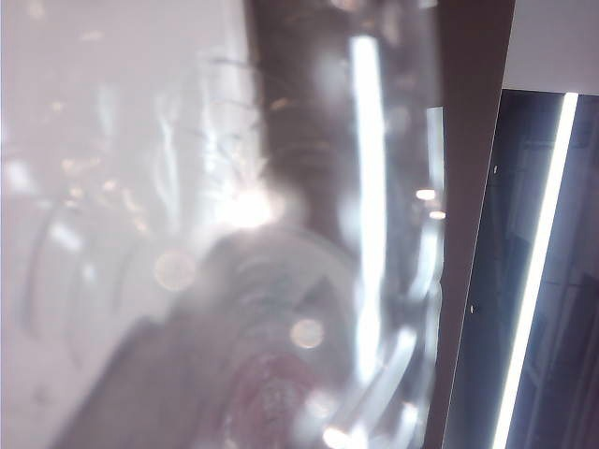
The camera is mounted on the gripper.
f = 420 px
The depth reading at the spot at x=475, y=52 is 0.47 metres.
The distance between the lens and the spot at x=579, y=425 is 2.54 metres.
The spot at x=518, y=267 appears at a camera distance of 2.58 metres.
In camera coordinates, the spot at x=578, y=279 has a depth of 2.38 metres.
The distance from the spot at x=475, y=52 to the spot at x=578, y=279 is 2.39 metres.
